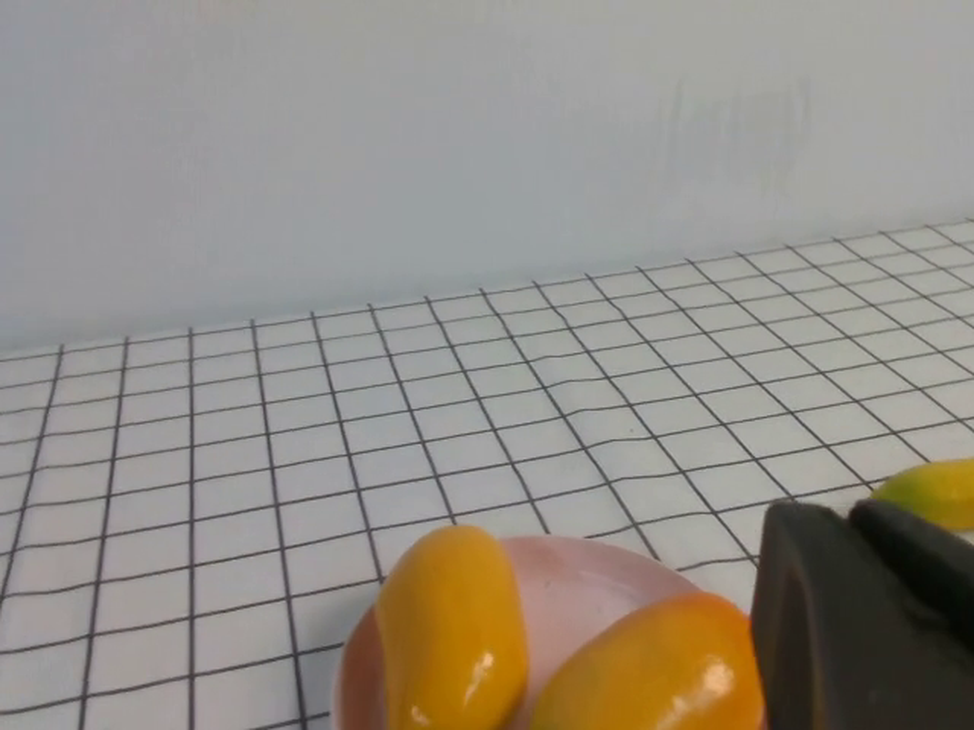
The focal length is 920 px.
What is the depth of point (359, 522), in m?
0.513
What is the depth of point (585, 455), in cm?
55.8
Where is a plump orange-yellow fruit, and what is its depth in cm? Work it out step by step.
Pixel: (448, 607)
Edge pixels: (380, 638), (522, 622)
Apparent size = √((522 - 380)² + (638 - 622)²) = 143 px
Actual size ≈ 5.9 cm
Depth = focal length · actual size / apparent size = 920 · 5.9 / 143 = 38.0 cm
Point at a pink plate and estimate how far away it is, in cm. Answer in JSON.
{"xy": [580, 586], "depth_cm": 45.4}
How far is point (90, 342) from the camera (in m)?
0.718
